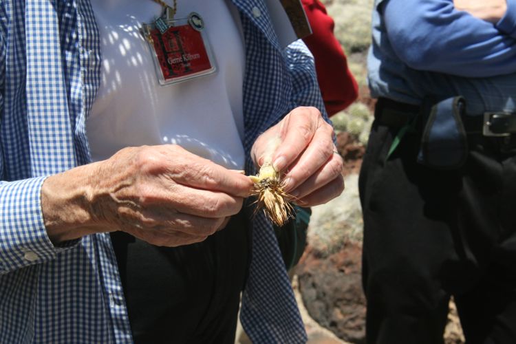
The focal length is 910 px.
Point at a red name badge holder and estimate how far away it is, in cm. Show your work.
Position in the image: (179, 48)
Edges: (157, 18), (199, 76)
Size in pixels = sqrt((199 - 157)^2 + (76 - 18)^2) = 72 px
Actual size: about 10.5 cm
Depth = focal length * actual size / size in pixels = 910 * 10.5 / 72 = 132.7 cm
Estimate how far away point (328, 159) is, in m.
1.285
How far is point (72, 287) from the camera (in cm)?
124.3
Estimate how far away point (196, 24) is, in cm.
137.0
